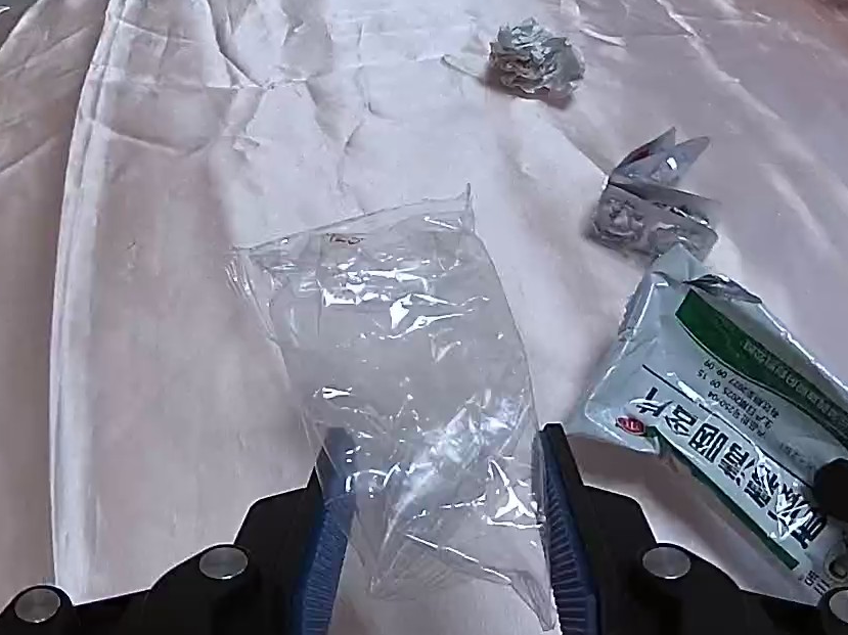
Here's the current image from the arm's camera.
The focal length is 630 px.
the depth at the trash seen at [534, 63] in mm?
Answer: approximately 287 millimeters
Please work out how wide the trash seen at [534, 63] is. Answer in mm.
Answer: approximately 44 millimeters
